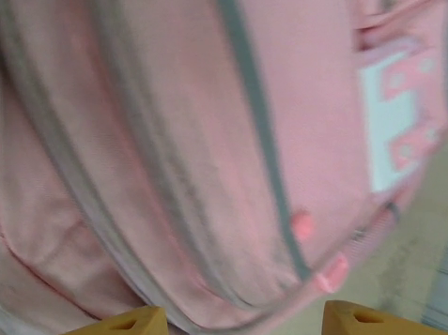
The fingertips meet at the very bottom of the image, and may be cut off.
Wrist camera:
Given the gripper's current pointing direction, how far ahead of the fingertips is the pale pink plastic buckle near (334, 274)? No need to be exact.
Answer:
About 7 inches.
In which direction and by how much should the end effector translate sideways to align with the pale pink plastic buckle near (334, 274)? No need to be exact.
Answer:
That's 3 inches to the right.
